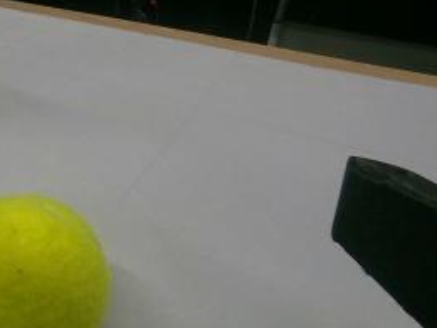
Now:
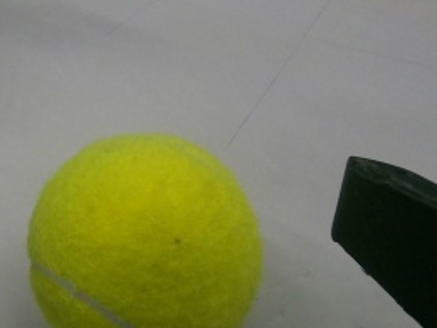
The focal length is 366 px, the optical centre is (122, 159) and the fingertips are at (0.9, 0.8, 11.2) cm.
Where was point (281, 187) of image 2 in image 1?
[160, 234]
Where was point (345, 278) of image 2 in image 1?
[201, 305]
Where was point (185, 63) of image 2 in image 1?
[93, 131]
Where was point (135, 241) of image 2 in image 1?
out of view
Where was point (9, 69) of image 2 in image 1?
out of view
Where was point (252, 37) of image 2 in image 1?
[153, 109]
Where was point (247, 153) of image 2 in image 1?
[136, 207]
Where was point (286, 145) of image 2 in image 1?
[170, 199]
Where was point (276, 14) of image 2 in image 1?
[175, 89]
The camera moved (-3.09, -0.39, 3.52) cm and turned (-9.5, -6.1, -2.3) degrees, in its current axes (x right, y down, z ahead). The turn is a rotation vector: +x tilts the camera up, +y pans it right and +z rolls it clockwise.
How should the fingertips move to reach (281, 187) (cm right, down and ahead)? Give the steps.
In image 1: (160, 234)
Lens distortion: small
Without the rotation = (160, 234) rotated by (9.5, 6.1, 2.3) degrees = (197, 175)
Disparity in x = 197 - 281 = -84 px
Pixels from centre = 197 - 122 = 75 px
Depth = (focal length * move right - pixels from centre * move ahead) / disparity = (366 * (-3.09) - 75 * 3.52) / (-84) = (-1130.94 - 264) / (-84) = -1394.94 / (-84) = 16.6 cm
Right of the camera = (x - centre x) * depth / focal length = (281 - 122) * 16.6 / 366 = 7.2 cm
Down from the camera = (y - centre y) * depth / focal length = (187 - 159) * 16.6 / 366 = 1.3 cm
Offset = (right, down, depth) - fingertips = (7.2, 1.3, 16.6) - (0.9, 0.8, 11.2) = (6.3, 0.5, 5.4) cm
Between the fingers? no
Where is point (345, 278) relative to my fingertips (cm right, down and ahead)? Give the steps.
In image 1: (201, 305)
Lens distortion: small
Without the rotation = (201, 305) rotated by (9.5, 6.1, 2.3) degrees = (233, 245)
Disparity in x = 233 - 345 = -112 px
Pixels from centre = 233 - 122 = 111 px
Depth = (focal length * move right - pixels from centre * move ahead) / disparity = (366 * (-3.09) - 111 * 3.52) / (-112) = (-1130.94 - 390.72) / (-112) = -1521.66 / (-112) = 13.6 cm
Right of the camera = (x - centre x) * depth / focal length = (345 - 122) * 13.6 / 366 = 8.3 cm
Down from the camera = (y - centre y) * depth / focal length = (278 - 159) * 13.6 / 366 = 4.4 cm
Offset = (right, down, depth) - fingertips = (8.3, 4.4, 13.6) - (0.9, 0.8, 11.2) = (7.4, 3.6, 2.4) cm
Between the fingers? no
